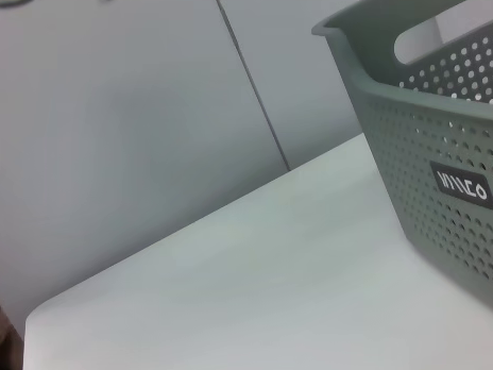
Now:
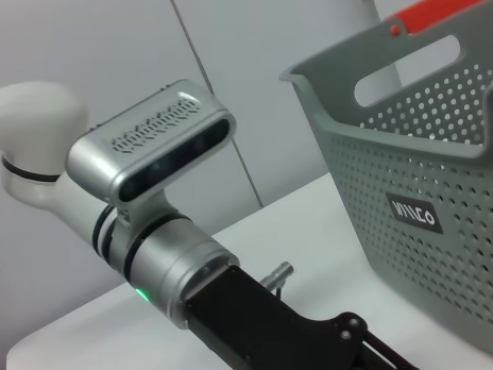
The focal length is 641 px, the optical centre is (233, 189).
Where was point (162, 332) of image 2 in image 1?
[183, 301]
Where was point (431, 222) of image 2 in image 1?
[483, 197]
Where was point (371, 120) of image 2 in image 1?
[411, 79]
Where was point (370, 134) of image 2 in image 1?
[413, 96]
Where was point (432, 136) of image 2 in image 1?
[479, 97]
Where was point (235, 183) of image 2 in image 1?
[261, 144]
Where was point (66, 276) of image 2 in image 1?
[86, 240]
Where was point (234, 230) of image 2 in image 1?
[261, 194]
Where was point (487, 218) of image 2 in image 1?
out of view
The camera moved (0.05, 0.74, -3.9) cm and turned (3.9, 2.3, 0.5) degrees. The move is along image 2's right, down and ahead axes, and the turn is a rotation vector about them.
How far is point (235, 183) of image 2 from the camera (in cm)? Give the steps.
Match in image 1: (261, 144)
Lens distortion: small
Without the rotation = (261, 144) rotated by (-3.9, -2.3, -0.5) degrees = (235, 188)
Shift in y = 188 - 183 = 5 px, too small to triangulate
Depth by eye: about 87.6 cm
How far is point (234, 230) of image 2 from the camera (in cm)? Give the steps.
Match in image 1: (261, 194)
Lens distortion: small
Without the rotation = (261, 194) rotated by (-3.9, -2.3, -0.5) degrees = (236, 238)
Shift in y = 238 - 230 = 8 px, too small to triangulate
Depth by eye: about 82.6 cm
